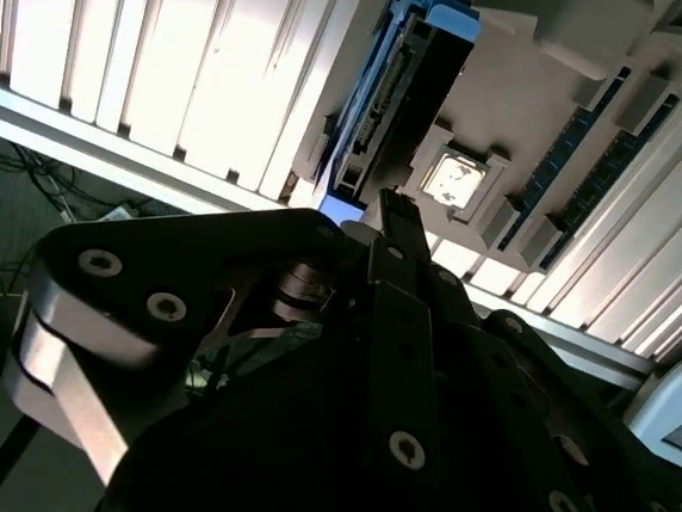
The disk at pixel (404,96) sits 16 cm from the camera.
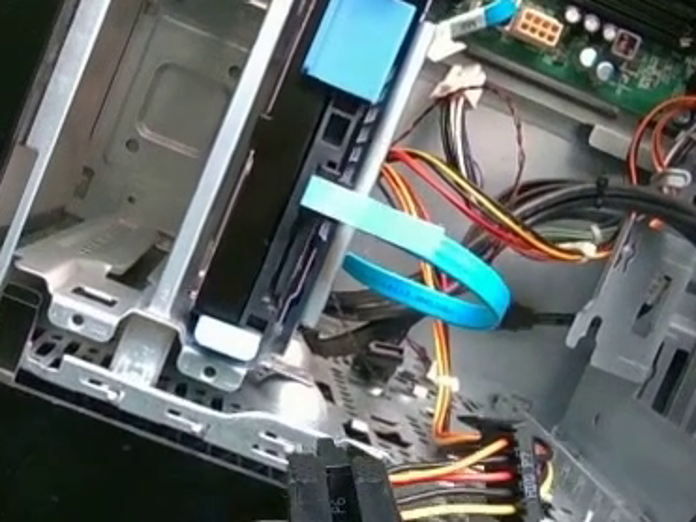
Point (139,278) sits 24 cm from the camera.
